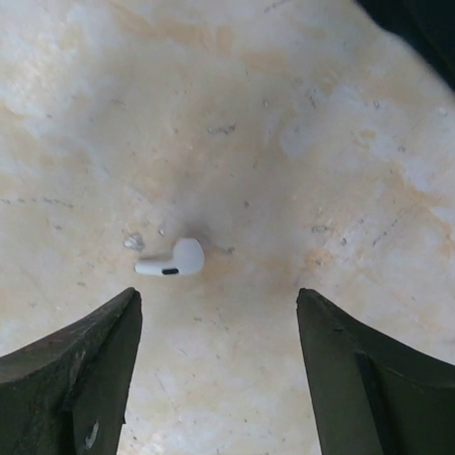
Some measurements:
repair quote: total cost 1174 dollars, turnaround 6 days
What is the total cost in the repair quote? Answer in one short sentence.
The total cost is 1174 dollars.
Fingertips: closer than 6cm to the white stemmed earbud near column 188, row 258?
Yes
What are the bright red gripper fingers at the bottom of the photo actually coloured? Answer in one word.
Black
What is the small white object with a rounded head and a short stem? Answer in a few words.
A wireless earbud
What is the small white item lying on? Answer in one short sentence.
It is lying on a beige, mottled stone-like surface.
